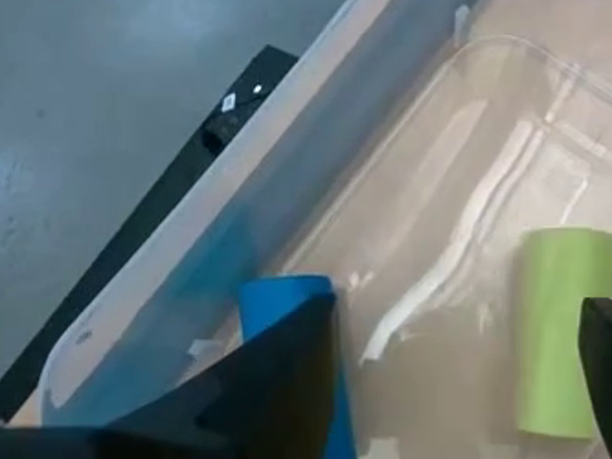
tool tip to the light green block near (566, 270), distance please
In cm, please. ~9.7 centimetres
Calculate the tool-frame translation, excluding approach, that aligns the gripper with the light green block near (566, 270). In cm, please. right: 4.7 centimetres, down: 2.6 centimetres
